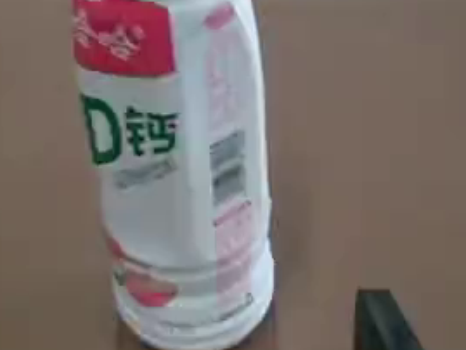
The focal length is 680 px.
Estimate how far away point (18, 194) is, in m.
0.348
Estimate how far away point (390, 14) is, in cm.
46.8
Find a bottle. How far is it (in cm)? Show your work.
Position in the image: (163, 89)
Opposite edges: (78, 91), (261, 67)
Apparent size = √((261 − 78)² + (91 − 67)²) = 185 px
Actual size ≈ 5.7 cm
Depth = focal length × actual size / apparent size = 680 × 5.7 / 185 = 21.0 cm
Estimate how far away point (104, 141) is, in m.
0.213
